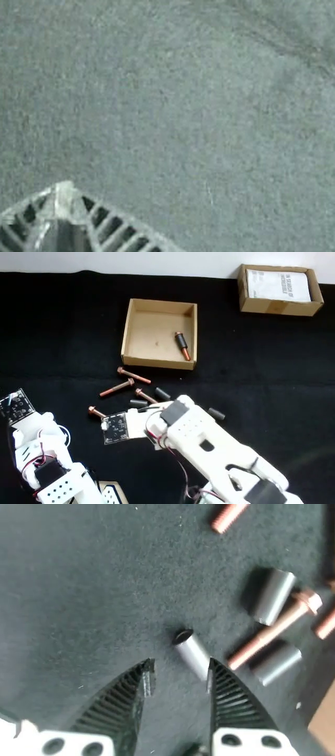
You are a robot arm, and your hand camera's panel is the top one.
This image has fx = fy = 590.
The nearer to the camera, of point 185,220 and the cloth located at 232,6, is point 185,220.
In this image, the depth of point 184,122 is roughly 183 mm.
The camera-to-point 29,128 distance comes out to 177 mm.
